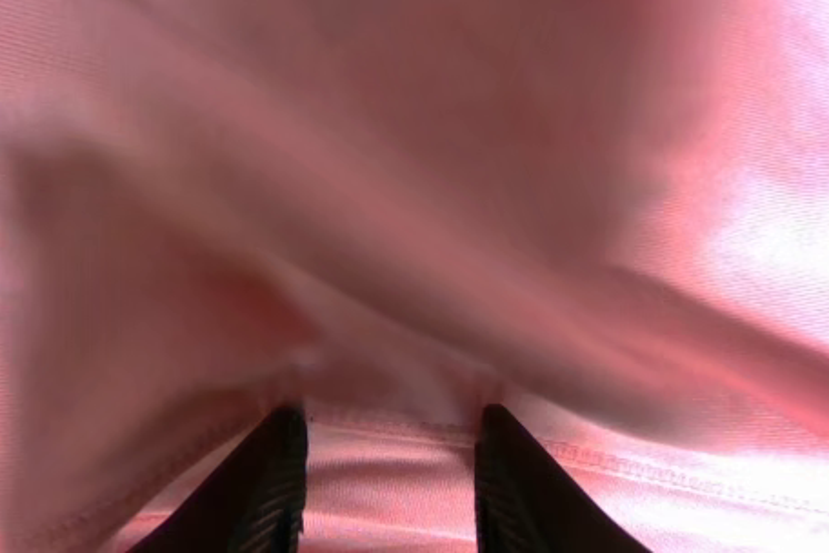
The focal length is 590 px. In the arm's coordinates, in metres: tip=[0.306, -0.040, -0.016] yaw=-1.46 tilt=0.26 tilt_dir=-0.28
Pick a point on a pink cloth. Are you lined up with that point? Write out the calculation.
Pink cloth: pixel (402, 160)
Going straight down, the gripper lands at: (371, 433)
Gap right in the image ≈ 0.005 m
Gap up in the image ≈ 0.044 m
Image right, in the arm's axes = (cos(yaw), sin(yaw)) = (cos(-1.46), sin(-1.46)) = (0.111, -0.994)
Image up, in the arm's axes = (-sin(yaw), cos(yaw)) = (0.994, 0.111)
Move = gap right × image right + gap up × image up = 0.005 × (0.111, -0.994) + 0.044 × (0.994, 0.111) = (0.044, 0.000) m
Target = tip + move = (0.306, -0.040) + (0.044, 0.000) = (0.350, -0.040) m
Distance to move = √(0.044² + 0.000²) = 0.044 m
Lined up (within 0.02 m)? 0.044 ≥ 0.02, so no
